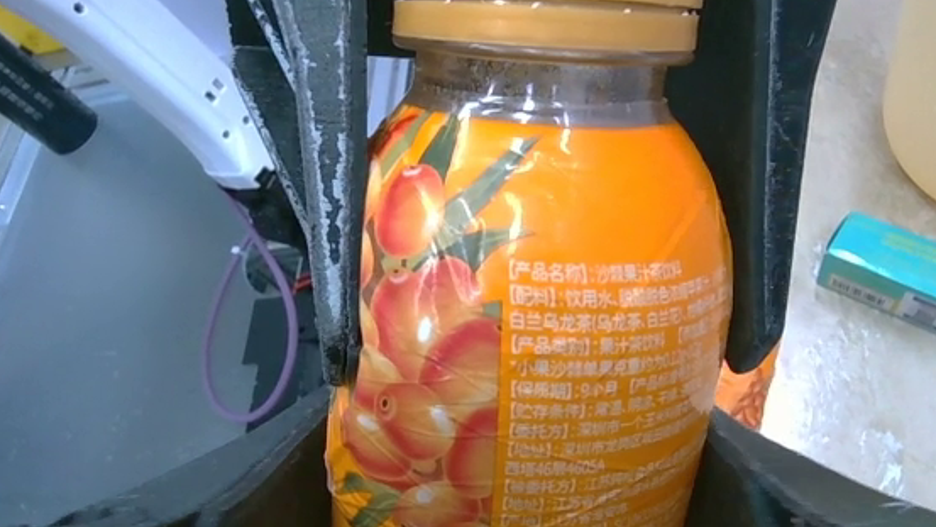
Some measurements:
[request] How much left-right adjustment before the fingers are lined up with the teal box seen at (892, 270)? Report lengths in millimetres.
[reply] About 252 mm right, I think.
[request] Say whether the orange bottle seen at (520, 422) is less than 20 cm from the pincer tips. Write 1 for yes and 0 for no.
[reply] 1
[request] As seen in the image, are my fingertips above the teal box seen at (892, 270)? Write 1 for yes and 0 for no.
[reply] 0.
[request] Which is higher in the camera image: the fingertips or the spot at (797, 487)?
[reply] The fingertips are higher in the camera image.
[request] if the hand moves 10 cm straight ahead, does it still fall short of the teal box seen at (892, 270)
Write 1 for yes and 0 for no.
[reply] 1
